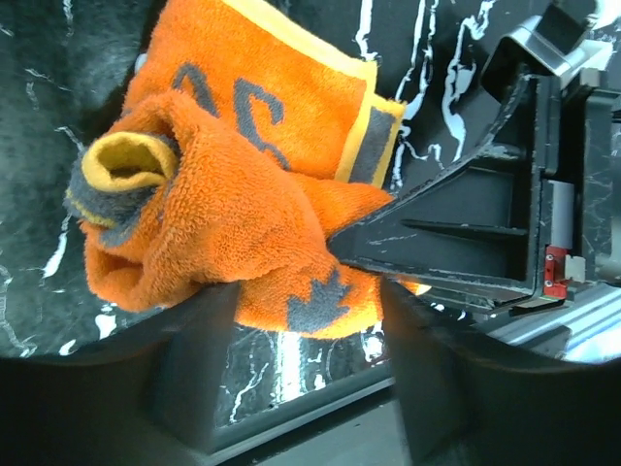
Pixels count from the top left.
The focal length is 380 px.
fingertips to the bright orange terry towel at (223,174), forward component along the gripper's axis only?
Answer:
0.6 centimeters
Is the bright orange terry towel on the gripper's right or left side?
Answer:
left
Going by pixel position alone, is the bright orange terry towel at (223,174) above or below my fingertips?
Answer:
above
